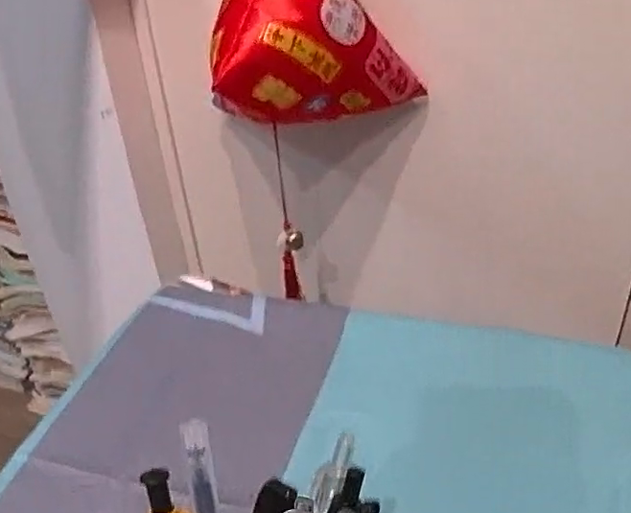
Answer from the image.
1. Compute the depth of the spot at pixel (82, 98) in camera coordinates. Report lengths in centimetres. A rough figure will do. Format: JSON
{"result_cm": 61}
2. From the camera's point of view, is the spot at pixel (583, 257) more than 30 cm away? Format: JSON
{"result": true}
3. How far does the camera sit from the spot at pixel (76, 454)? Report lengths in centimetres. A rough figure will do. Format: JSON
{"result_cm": 34}
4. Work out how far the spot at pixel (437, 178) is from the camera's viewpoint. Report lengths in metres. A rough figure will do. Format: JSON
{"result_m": 0.60}
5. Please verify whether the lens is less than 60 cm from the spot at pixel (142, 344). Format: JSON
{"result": true}
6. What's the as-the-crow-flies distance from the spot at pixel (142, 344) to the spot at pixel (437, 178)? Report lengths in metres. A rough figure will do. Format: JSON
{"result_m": 0.34}
